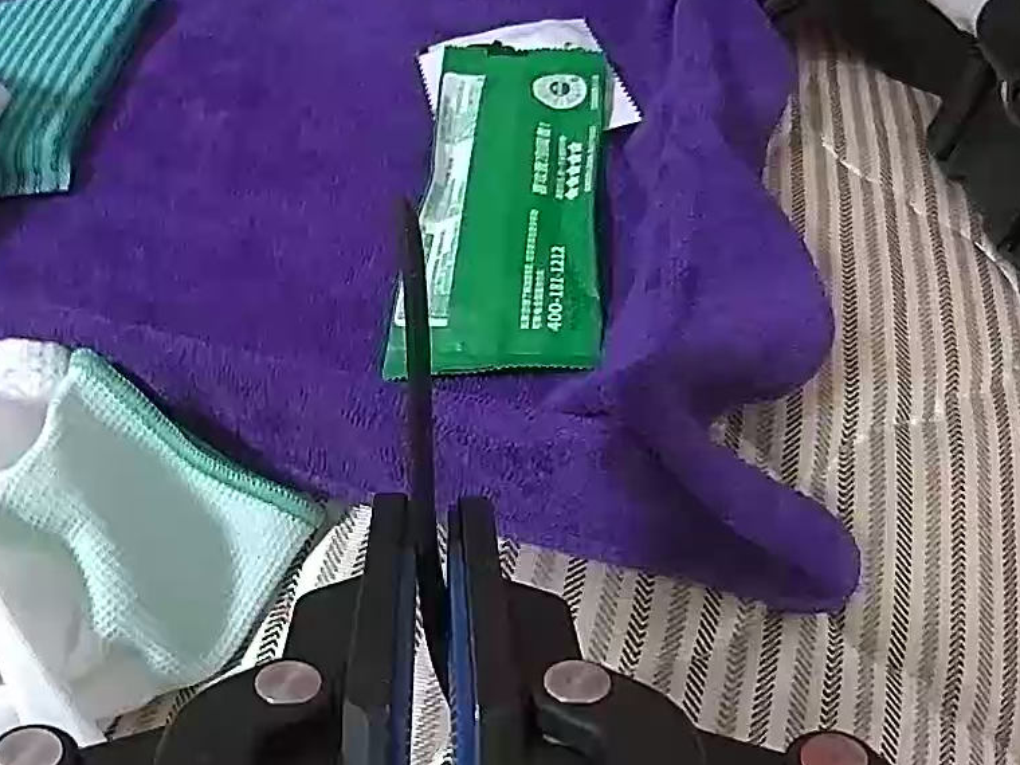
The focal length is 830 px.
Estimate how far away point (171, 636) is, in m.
0.17
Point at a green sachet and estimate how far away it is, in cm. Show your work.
Position in the image: (521, 118)
Endpoints: (422, 208), (595, 214)
Apparent size = √((595 − 422)² + (214 − 208)²) = 173 px
Physical size ≈ 5.0 cm
Depth = focal length × physical size / apparent size = 830 × 5.0 / 173 = 24.0 cm
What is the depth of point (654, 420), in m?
0.15
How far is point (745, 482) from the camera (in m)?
0.16
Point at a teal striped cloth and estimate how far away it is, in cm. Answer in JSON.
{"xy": [51, 51], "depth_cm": 29.1}
